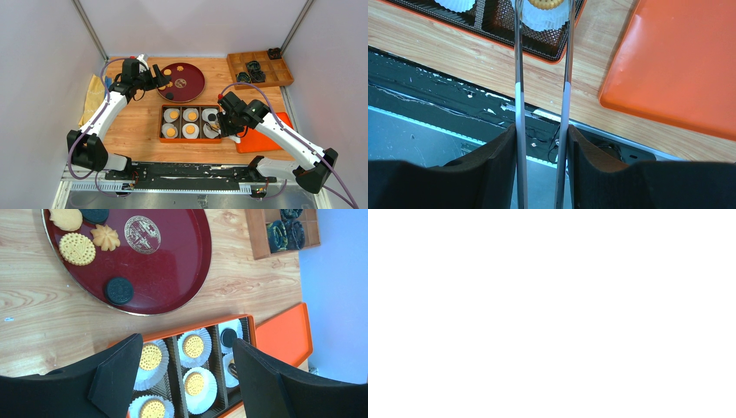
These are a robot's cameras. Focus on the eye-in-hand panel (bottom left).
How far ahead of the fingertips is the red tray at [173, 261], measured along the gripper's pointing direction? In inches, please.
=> approximately 9.8 in
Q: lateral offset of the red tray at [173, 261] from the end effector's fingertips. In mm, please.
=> left: 32 mm
